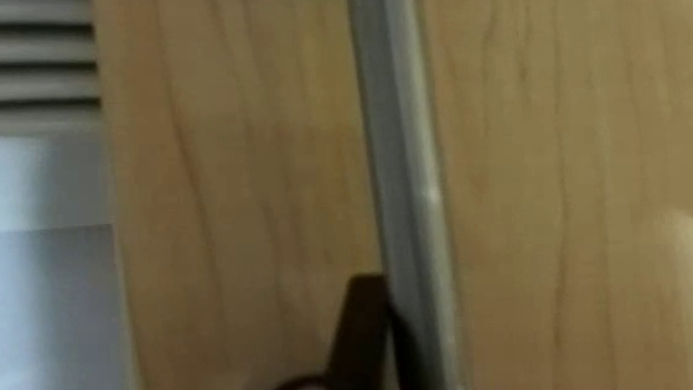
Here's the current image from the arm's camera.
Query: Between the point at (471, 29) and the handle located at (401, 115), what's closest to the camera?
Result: Should be the handle located at (401, 115).
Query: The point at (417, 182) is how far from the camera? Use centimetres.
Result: Approximately 14.2 centimetres.
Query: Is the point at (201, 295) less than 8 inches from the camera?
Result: yes
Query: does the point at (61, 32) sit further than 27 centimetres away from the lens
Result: no
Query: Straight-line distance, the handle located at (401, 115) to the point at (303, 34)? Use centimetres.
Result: Somewhere around 3.7 centimetres.
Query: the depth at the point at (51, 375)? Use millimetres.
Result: Around 418 millimetres.
